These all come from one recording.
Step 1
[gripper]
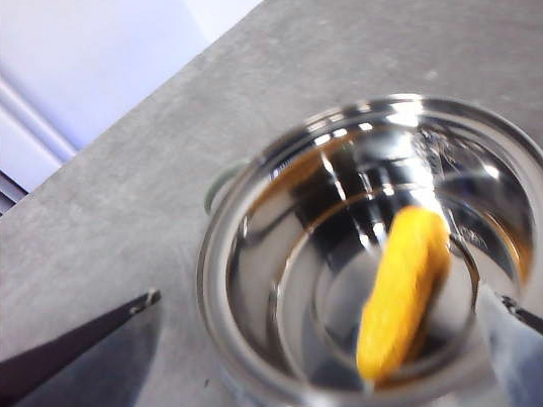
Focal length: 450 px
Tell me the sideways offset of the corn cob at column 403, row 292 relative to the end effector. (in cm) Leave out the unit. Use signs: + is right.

5.3

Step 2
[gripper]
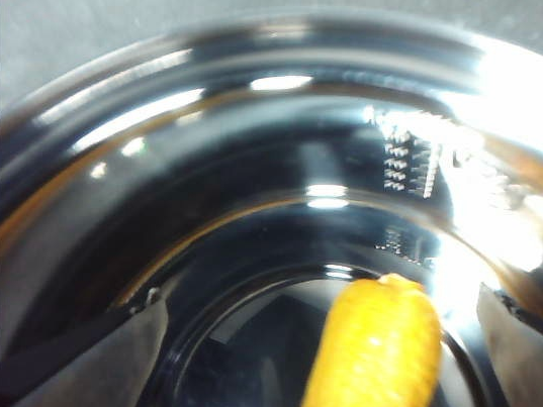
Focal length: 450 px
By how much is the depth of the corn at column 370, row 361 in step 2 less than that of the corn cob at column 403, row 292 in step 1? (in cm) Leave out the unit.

17.0

